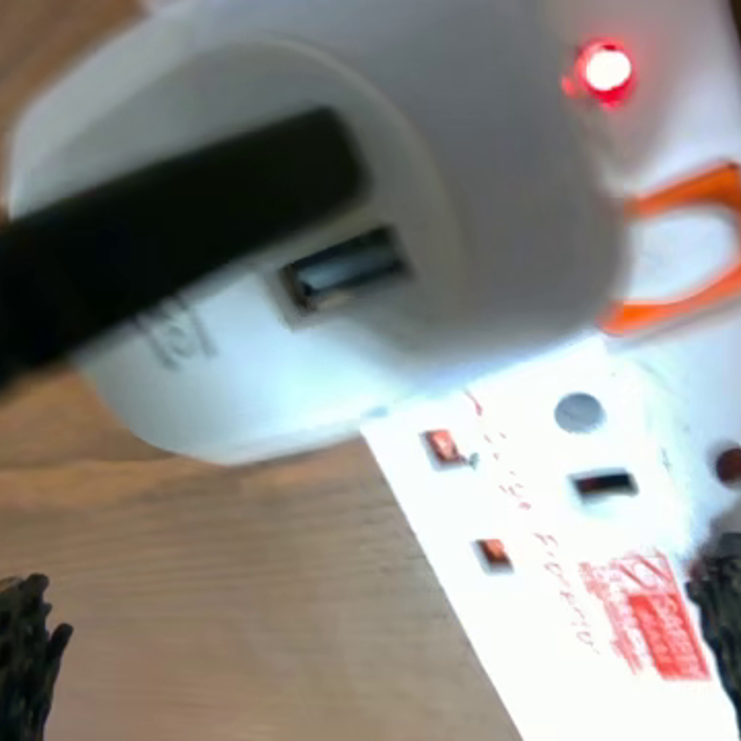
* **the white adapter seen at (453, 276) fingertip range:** 58mm
